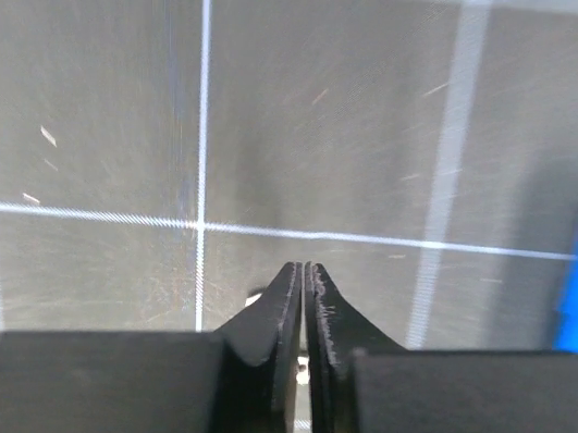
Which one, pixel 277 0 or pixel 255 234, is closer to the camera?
pixel 277 0

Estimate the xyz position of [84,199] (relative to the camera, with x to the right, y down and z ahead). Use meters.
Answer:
(-0.092, -0.008, 0.196)

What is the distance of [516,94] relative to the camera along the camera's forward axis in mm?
174

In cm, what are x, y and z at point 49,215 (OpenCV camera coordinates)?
(-10.9, 0.0, 19.9)

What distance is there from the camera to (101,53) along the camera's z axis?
0.178 m

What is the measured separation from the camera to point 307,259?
0.652ft

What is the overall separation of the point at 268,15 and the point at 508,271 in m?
0.156

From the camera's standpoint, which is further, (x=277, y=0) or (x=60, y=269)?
(x=60, y=269)

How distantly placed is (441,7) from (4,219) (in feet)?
0.693

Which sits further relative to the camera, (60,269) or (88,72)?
(60,269)

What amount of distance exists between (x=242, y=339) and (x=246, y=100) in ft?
0.406

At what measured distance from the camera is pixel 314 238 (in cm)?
19.6

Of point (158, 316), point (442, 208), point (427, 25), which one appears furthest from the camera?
point (158, 316)

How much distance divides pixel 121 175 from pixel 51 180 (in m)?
0.032

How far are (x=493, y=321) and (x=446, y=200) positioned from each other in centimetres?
6.8

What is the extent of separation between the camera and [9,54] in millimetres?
180

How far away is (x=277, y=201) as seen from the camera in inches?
7.55

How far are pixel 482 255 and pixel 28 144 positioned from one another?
20.9cm

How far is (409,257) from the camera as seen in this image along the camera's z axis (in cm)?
19.6

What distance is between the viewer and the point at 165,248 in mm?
200

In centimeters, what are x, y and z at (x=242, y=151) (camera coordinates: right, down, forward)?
(-2.0, -2.8, 18.6)

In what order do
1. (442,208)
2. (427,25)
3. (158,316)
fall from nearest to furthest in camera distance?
(427,25), (442,208), (158,316)

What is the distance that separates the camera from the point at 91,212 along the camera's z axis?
0.647ft
